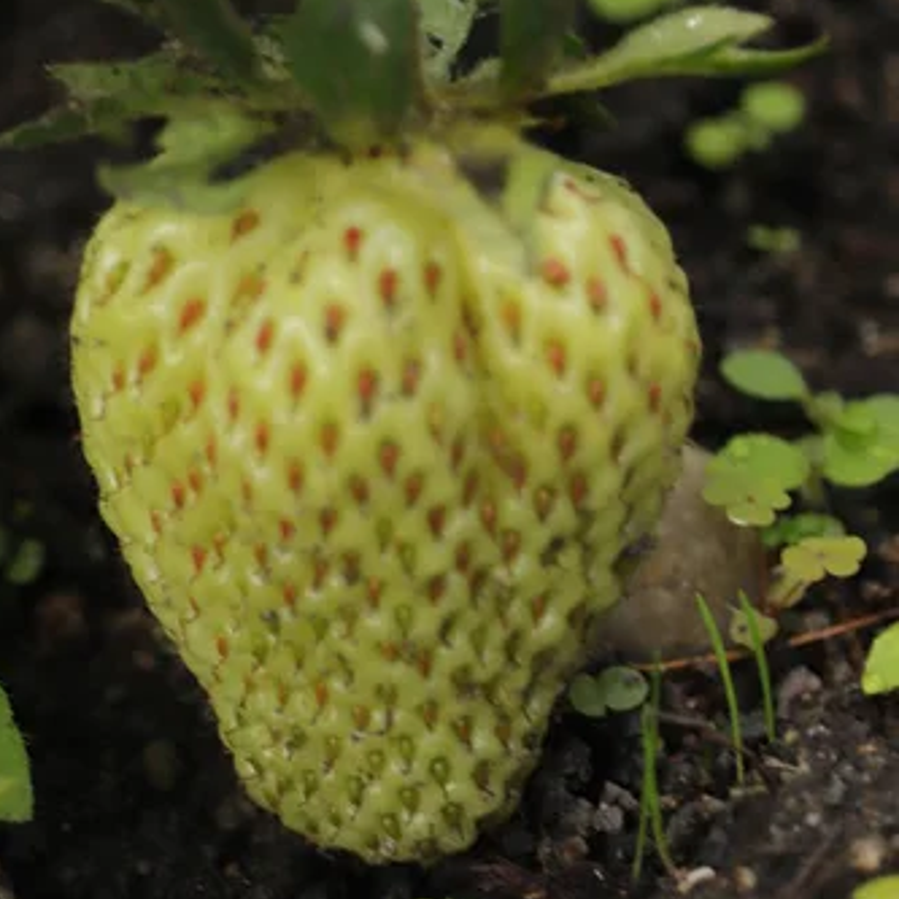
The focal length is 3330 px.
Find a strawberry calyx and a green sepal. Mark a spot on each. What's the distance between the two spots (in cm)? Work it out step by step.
Strawberry calyx: at (382, 39), depth ~ 15.1 cm
Green sepal: at (684, 49), depth ~ 16.0 cm
Offset in the image plane ~ 1.5 cm
Depth offset = 16.0 - 15.1 = 0.9 cm
Straight-line distance = sqrt(offset in the image plane**2 + depth offset**2) = sqrt(1.5**2 + 0.9**2) = 1.7 cm
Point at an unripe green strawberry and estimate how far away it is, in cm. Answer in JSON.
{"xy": [387, 460], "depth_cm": 15.5}
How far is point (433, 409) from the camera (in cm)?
15.5
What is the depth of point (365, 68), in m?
0.152
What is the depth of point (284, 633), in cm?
16.3
